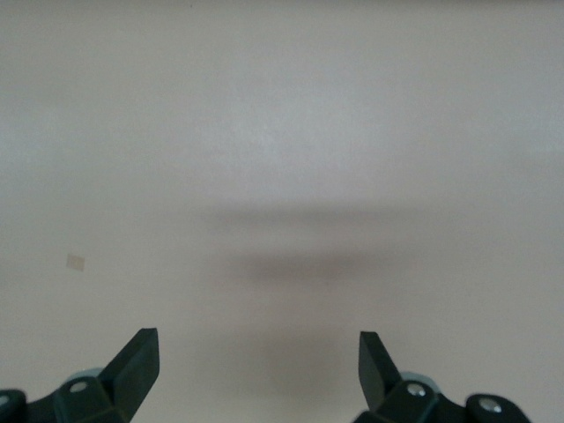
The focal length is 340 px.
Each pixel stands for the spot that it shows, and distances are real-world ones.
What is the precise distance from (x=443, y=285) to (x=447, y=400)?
50.2 centimetres

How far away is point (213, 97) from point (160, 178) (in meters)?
0.153

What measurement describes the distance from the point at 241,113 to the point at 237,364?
41.8 centimetres

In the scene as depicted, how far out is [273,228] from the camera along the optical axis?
0.550 m

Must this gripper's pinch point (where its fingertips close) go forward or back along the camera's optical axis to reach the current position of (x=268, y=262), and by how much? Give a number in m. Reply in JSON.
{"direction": "forward", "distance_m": 0.393}

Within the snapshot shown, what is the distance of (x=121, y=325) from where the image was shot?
579 mm

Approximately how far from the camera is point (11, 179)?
0.551 meters

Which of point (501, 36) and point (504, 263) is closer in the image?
point (501, 36)

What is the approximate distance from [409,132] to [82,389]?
0.525 m

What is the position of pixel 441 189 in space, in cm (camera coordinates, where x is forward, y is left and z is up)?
(53.6, -24.9, 3.6)

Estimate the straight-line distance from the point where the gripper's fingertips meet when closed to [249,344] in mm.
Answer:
446

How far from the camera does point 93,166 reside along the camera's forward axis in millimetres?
545

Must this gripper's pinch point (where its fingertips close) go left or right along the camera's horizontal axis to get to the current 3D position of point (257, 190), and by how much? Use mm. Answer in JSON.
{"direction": "left", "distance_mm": 31}

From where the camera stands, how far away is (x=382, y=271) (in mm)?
555

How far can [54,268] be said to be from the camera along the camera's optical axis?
56.8 cm

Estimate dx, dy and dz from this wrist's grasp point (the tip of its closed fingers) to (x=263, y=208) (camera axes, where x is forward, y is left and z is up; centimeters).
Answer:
(38.3, 2.1, 6.7)

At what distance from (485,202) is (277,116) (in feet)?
1.165

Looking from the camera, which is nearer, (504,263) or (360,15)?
(360,15)

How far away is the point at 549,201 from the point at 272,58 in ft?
1.602

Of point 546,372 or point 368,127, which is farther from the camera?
point 546,372

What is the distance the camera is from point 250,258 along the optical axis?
557 mm

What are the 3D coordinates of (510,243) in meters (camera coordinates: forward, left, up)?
(0.545, -0.365, -0.050)

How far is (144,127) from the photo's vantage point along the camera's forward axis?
0.535 m

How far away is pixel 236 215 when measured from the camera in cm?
54.9

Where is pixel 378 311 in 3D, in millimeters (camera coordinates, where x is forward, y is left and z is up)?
(564, -156, -163)
